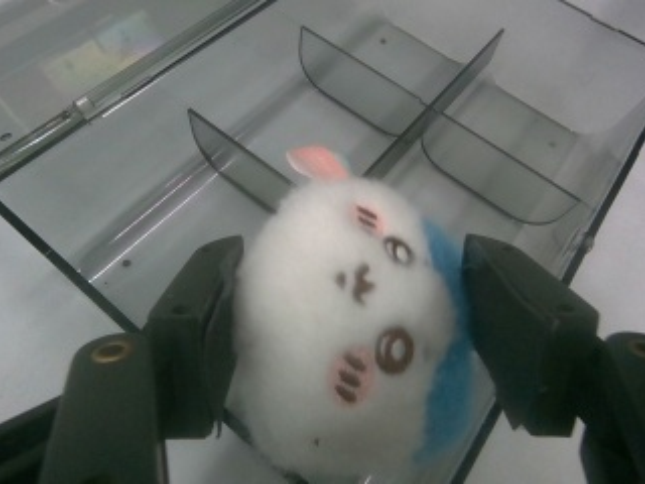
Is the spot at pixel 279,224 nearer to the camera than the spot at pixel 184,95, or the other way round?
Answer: The spot at pixel 279,224
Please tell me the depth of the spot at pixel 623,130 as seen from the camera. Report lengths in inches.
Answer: About 6.2 in
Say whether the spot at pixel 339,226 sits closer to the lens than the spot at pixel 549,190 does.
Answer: Yes
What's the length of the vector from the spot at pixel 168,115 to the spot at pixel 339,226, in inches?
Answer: About 4.6 in
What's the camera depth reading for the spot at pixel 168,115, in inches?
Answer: About 6.7 in
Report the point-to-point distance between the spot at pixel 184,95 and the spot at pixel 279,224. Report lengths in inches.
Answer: About 4.6 in
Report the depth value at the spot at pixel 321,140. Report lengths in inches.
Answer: About 6.9 in
